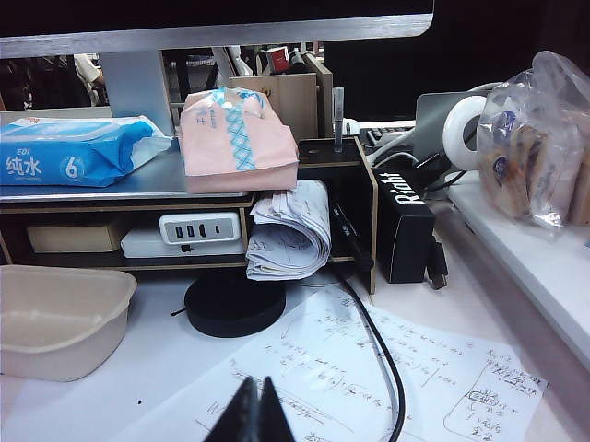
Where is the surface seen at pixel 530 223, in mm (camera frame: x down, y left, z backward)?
(4, -247, -453)

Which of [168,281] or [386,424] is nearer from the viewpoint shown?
[386,424]

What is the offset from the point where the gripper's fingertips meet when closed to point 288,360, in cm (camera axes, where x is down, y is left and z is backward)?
(8.2, 0.1, -26.0)

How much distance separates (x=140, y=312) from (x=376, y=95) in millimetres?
762

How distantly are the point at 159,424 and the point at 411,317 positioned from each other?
238mm

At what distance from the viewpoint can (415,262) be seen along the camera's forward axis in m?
0.45

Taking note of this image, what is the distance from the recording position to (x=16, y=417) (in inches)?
12.21

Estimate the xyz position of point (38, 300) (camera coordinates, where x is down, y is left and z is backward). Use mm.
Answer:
(81, 262, -422)

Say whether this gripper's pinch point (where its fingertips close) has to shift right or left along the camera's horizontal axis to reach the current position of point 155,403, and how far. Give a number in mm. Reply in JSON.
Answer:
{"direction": "left", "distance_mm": 101}

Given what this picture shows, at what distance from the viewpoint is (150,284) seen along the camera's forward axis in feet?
1.55

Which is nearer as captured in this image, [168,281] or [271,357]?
[271,357]

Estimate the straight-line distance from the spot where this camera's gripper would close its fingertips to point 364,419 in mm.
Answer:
235

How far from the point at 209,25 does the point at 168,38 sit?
42 millimetres

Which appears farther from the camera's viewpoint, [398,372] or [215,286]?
[215,286]

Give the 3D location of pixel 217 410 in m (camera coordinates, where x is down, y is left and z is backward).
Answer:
(0.141, 0.062, -0.312)

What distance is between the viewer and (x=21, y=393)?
0.33 metres

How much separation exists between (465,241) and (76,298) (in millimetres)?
455

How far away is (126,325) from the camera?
408 mm

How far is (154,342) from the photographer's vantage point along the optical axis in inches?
15.11

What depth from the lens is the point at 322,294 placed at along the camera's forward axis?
445mm

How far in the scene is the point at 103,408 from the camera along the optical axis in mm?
316

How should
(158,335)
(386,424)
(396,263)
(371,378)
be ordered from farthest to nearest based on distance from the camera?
(396,263) > (158,335) > (371,378) > (386,424)

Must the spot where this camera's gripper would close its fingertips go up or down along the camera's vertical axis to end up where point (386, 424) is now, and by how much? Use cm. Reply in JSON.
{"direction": "down", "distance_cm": 10.6}

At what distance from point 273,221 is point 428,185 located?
32.7cm

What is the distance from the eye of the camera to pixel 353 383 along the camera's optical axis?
1.082 ft

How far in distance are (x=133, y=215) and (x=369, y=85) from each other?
68.1cm

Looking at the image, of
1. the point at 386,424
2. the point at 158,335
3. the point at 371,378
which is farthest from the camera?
the point at 158,335
